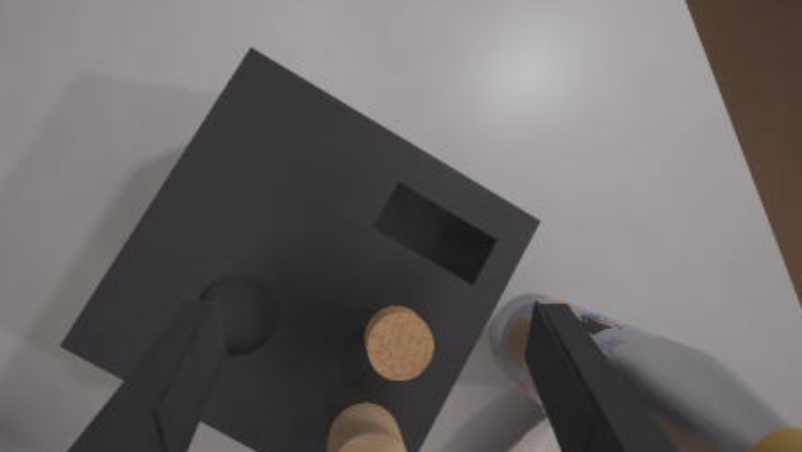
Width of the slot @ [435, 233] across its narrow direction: 1.9 centimetres
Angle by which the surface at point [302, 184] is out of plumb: 90 deg
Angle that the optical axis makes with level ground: 80 deg
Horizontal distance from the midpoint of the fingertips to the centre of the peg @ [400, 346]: 2.2 centimetres
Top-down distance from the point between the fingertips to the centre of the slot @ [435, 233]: 3.4 centimetres
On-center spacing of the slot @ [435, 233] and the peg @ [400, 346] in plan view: 4.0 centimetres
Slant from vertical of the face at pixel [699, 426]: 21 deg
